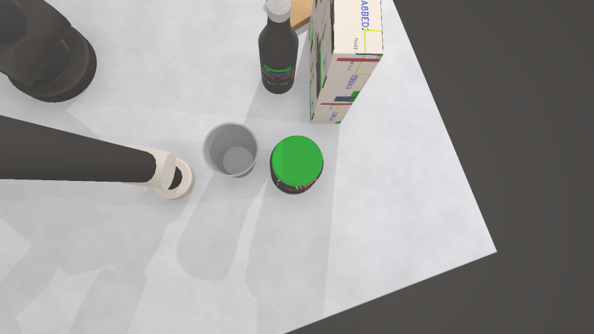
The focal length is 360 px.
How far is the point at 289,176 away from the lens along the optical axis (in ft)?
1.703

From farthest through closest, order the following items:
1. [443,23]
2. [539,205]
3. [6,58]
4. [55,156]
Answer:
[443,23] → [539,205] → [6,58] → [55,156]

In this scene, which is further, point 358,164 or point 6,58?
point 358,164

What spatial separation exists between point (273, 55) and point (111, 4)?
0.378 m

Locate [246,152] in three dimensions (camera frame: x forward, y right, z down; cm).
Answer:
(64.0, -9.0, -2.7)

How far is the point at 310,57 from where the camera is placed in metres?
0.659

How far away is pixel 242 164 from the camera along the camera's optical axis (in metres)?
0.636

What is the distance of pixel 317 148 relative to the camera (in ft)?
1.732

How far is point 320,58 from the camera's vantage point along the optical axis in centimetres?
50.7

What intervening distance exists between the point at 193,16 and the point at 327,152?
1.180 feet

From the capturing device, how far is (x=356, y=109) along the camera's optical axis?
2.193 feet

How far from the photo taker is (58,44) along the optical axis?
1.855 ft

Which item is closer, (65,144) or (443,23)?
(65,144)

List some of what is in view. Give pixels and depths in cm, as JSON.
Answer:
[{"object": "jar", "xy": [296, 164], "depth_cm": 52.2}, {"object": "cup", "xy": [231, 150], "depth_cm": 63.9}, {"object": "box", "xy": [341, 54], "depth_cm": 39.2}, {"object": "bottle", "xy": [278, 48], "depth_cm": 50.8}]

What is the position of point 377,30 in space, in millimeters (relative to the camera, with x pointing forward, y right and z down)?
(396, 89, -151)

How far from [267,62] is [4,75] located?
487 millimetres

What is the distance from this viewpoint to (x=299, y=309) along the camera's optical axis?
23.89 inches

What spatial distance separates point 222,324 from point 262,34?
464 millimetres
